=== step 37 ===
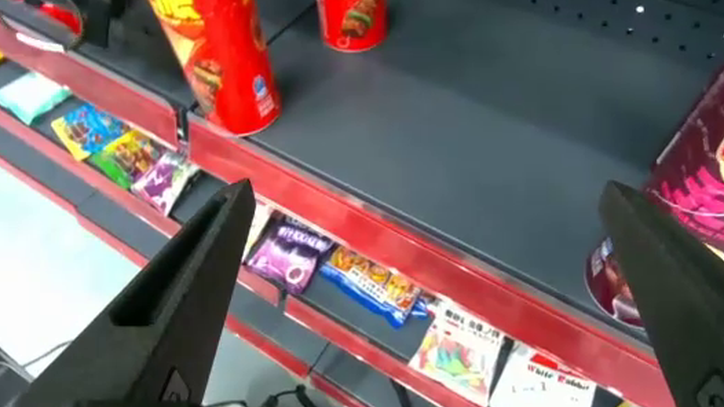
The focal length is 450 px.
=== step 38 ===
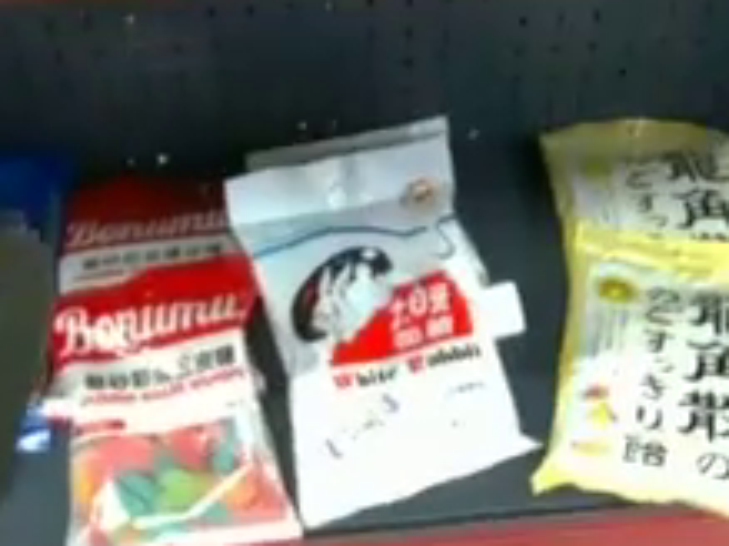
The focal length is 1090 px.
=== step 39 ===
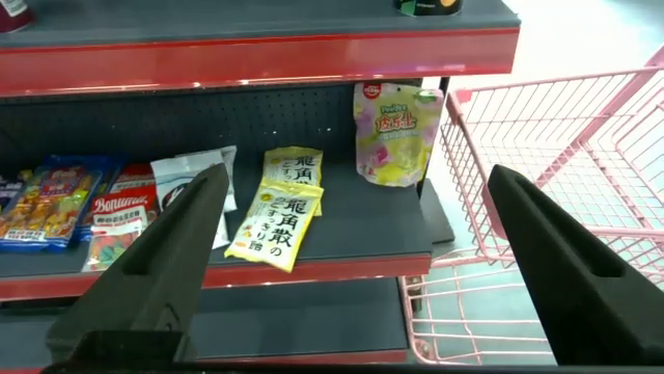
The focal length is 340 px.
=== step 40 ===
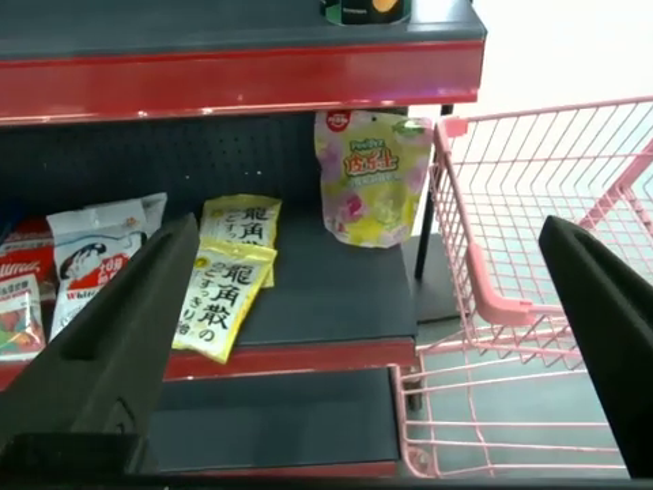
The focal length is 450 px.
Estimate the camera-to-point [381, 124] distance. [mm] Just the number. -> 634
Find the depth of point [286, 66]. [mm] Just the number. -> 302
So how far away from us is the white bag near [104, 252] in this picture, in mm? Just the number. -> 668
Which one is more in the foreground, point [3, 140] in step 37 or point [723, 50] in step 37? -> point [723, 50] in step 37
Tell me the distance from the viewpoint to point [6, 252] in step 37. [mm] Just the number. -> 1400
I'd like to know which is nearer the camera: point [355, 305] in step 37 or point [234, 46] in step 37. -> point [234, 46] in step 37
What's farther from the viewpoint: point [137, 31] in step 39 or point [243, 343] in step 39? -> point [243, 343] in step 39
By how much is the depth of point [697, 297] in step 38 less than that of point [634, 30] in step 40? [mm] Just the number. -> 1640
